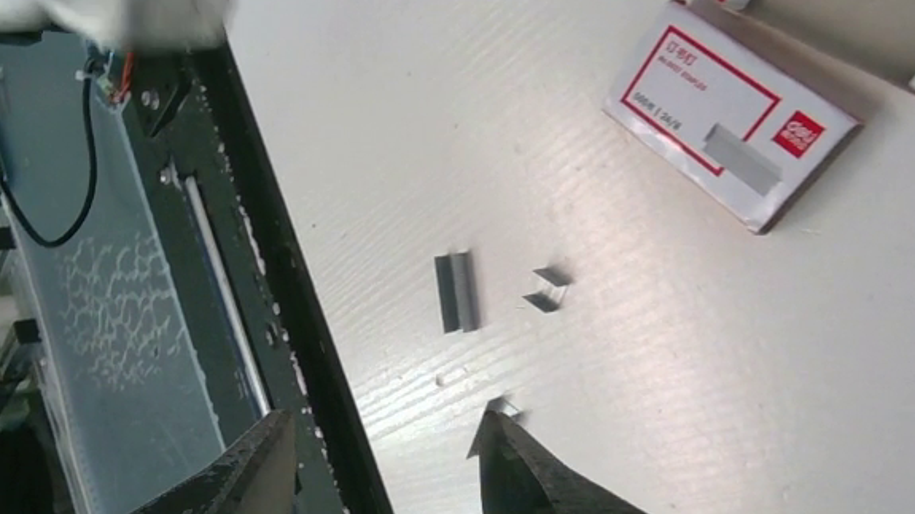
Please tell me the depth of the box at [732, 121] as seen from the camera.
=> It's about 20.2 cm away.
